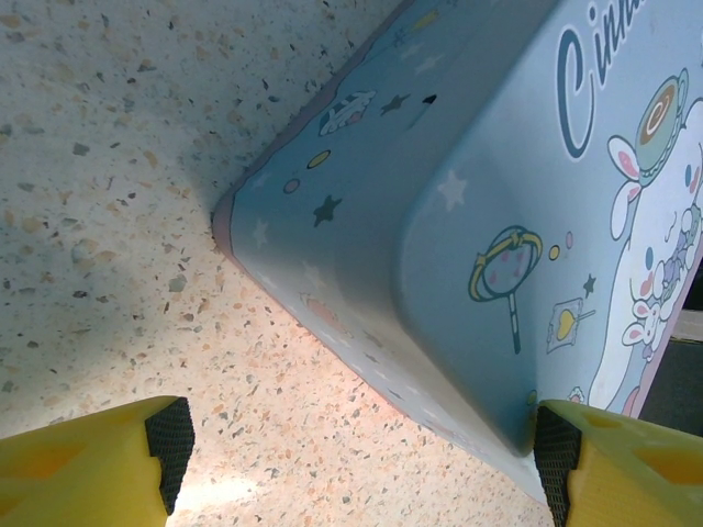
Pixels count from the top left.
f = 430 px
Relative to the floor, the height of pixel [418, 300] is 0.073 metres.
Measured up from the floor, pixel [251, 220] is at 0.024 metres.
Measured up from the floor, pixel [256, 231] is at 0.027 metres.
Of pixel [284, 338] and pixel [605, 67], pixel [605, 67] is higher.
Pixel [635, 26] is 0.076 metres above the floor.
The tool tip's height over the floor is 0.050 metres.
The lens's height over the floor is 0.116 metres.
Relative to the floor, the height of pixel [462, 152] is 0.073 metres.
